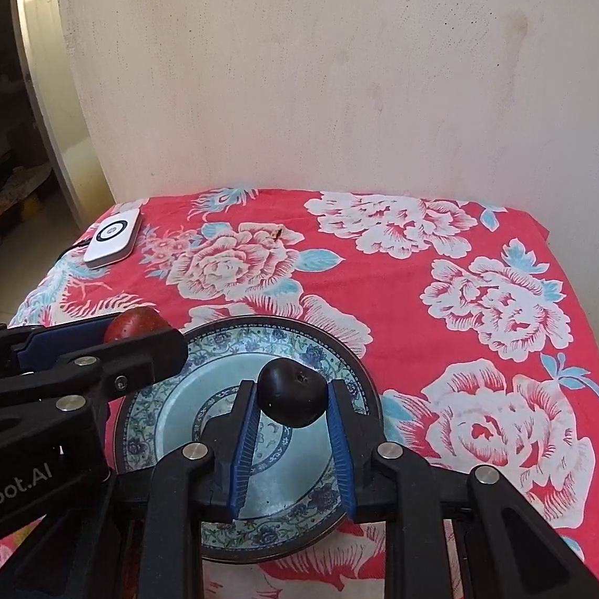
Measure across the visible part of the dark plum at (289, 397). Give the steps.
Real span ≈ 2.3 cm
Edge pixels: (277, 422), (305, 366)
Span in pixels = √((305 − 277)² + (422 − 366)²) = 63 px
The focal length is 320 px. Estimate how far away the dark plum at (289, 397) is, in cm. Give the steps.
Distance = focal length × real span / span in pixels = 320 × 2.3 / 63 = 11.7 cm
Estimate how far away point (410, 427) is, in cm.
15.8
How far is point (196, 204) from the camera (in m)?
0.365
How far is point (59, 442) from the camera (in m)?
0.047
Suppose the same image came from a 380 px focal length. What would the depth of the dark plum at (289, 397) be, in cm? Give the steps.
Distance = focal length × real span / span in pixels = 380 × 2.3 / 63 = 13.9 cm
